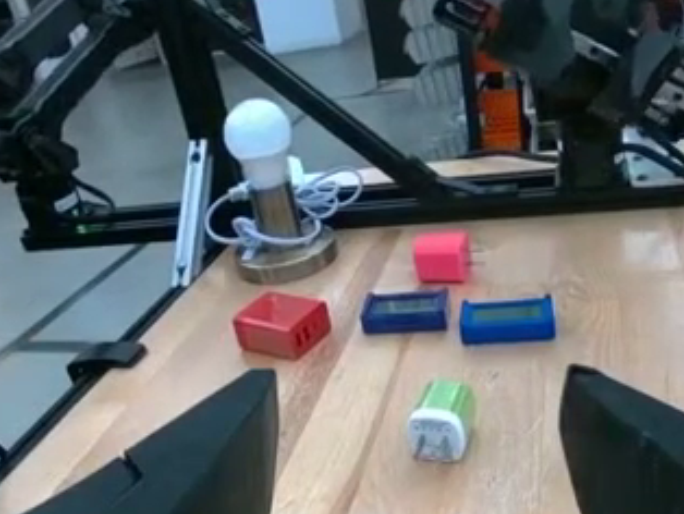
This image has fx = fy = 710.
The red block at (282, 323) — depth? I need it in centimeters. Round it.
50 cm
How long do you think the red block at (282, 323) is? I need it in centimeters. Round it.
7 cm
